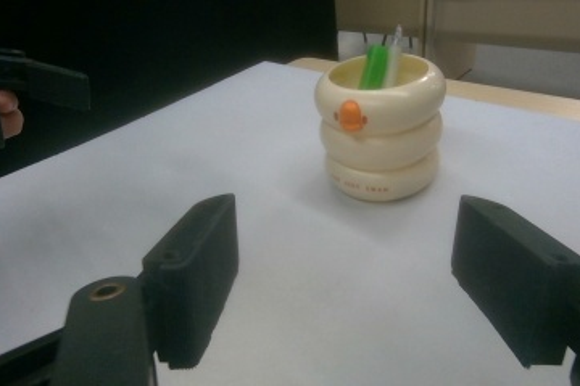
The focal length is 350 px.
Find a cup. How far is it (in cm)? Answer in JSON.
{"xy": [381, 124], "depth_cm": 24.9}
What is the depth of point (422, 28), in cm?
170.5
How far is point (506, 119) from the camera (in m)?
0.38
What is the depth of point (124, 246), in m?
0.30
